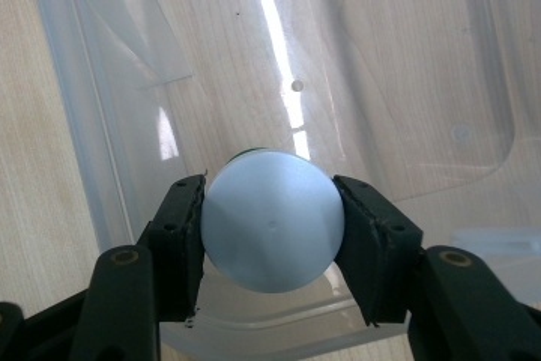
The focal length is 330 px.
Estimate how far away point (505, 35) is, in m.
0.17
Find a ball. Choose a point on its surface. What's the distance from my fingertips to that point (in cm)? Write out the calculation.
Where the fingertips would meet: pixel (265, 199), depth ≈ 11.2 cm
Ball: pixel (271, 220), depth ≈ 8.7 cm
Forward = object depth - fingertip depth = 8.7 - 11.2 = -2.5 cm
Right of the fingertips ≈ -0.1 cm
Down from the fingertips ≈ 0.4 cm
Distance = √(forward² + right² + down²) = √((-2.5)² + (-0.1)² + 0.4²) = 2.5 cm
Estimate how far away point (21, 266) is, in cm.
17.7
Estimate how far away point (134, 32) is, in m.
0.17
